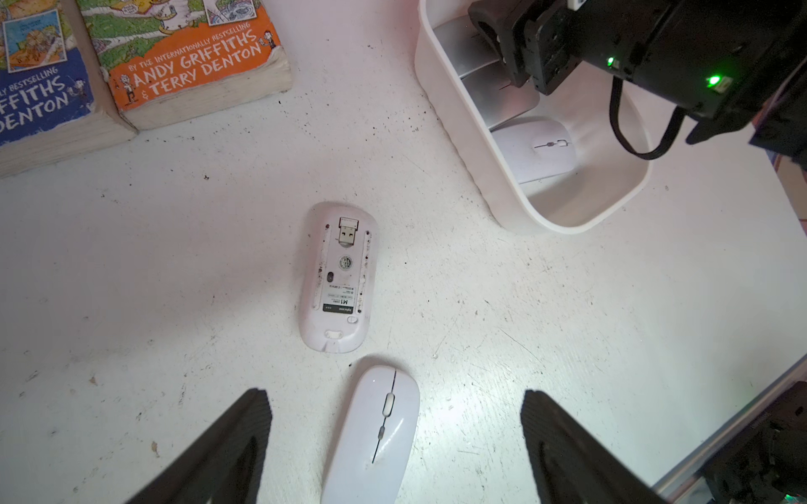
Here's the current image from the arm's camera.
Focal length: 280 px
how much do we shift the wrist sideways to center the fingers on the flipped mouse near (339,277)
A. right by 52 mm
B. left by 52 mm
B
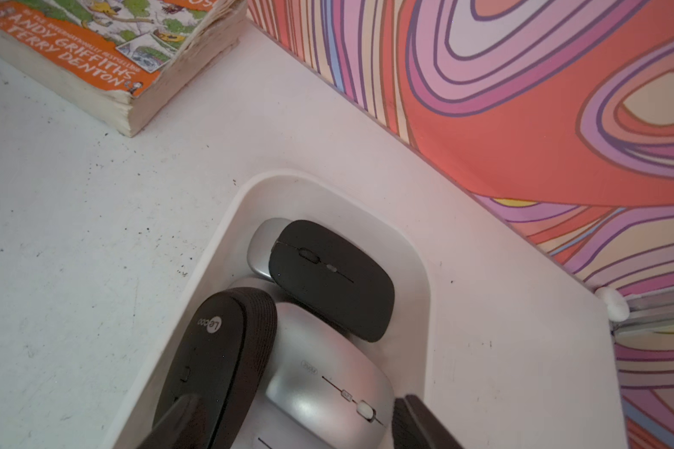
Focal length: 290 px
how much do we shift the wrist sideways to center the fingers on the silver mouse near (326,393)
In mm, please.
Right by 12 mm.
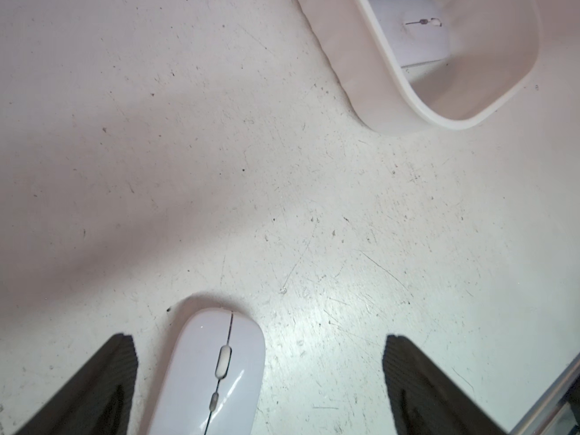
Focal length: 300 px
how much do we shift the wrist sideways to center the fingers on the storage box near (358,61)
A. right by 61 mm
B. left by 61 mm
A
